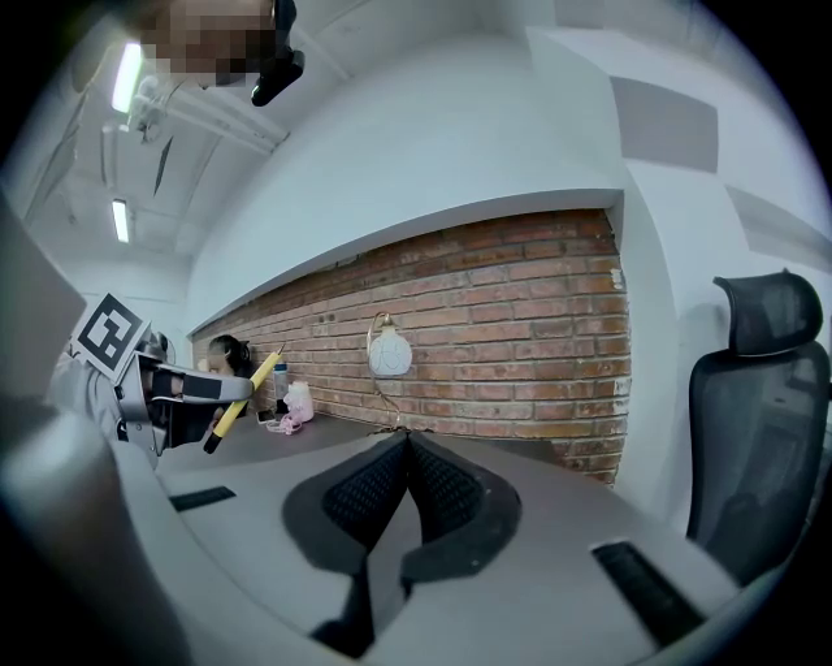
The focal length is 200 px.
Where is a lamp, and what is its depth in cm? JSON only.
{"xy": [388, 353], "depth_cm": 53.6}
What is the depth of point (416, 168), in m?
0.52
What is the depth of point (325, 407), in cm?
83.5
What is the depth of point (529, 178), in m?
0.38
